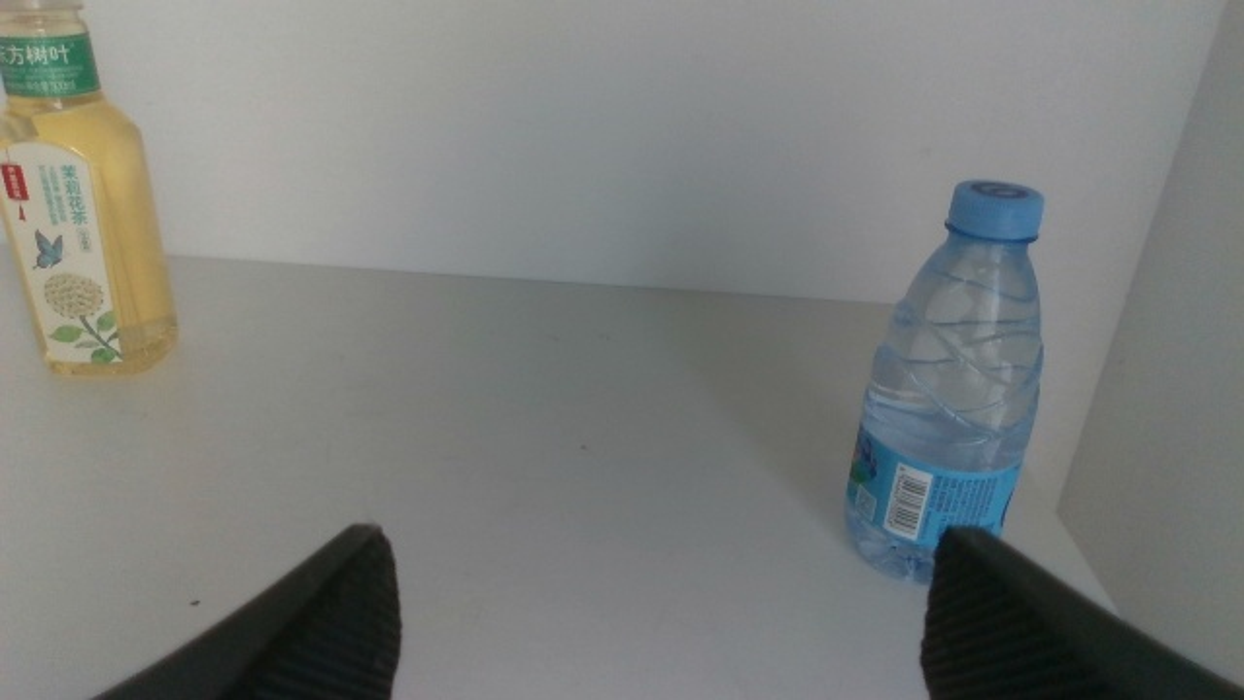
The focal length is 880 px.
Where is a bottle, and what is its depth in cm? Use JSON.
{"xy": [957, 360], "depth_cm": 33.2}
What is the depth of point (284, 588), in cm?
9.5
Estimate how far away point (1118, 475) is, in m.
0.639
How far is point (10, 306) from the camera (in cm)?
54.9
